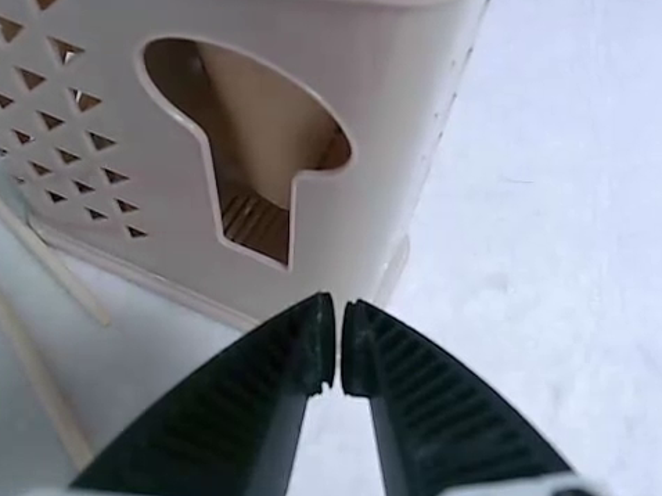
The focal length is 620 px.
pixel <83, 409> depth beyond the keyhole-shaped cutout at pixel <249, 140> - 5.6 cm
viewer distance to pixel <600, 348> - 23.4 cm
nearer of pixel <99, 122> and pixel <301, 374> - pixel <301, 374>
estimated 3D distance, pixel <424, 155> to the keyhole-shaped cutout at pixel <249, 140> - 4.4 cm
